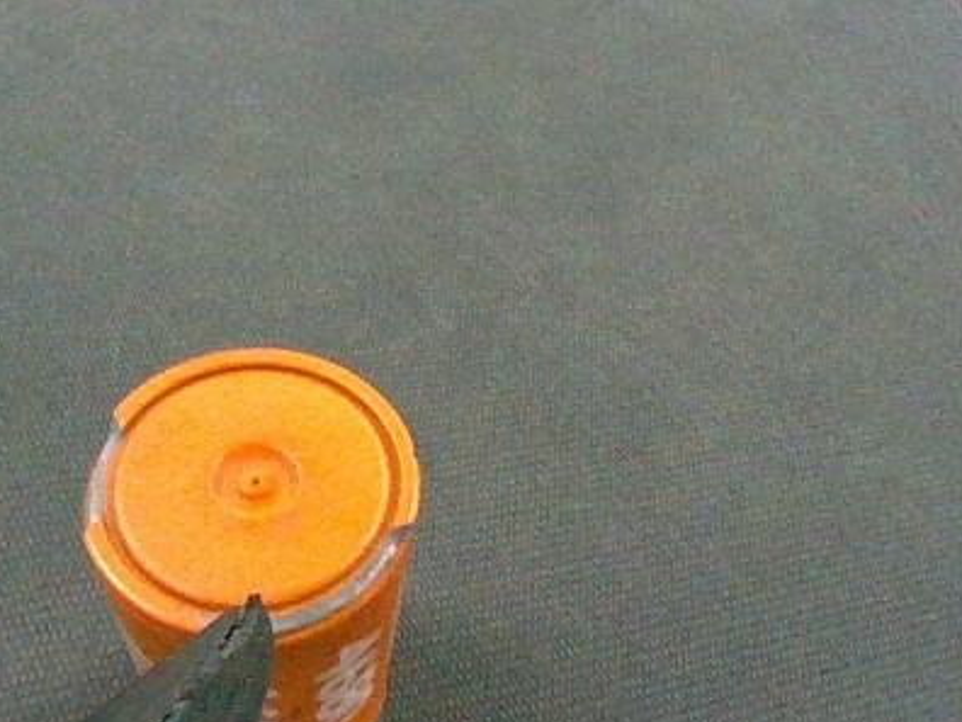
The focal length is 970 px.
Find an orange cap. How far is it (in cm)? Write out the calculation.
Location: (256, 470)
Endpoints: (91, 491), (419, 491)
Span in the image = 419 − 91 = 328 px
Real span ≈ 4.3 cm
Distance = focal length × real span / span in the image = 970 × 4.3 / 328 = 12.7 cm
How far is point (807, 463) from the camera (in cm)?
24.3
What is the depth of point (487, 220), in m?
0.28
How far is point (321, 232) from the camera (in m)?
0.26
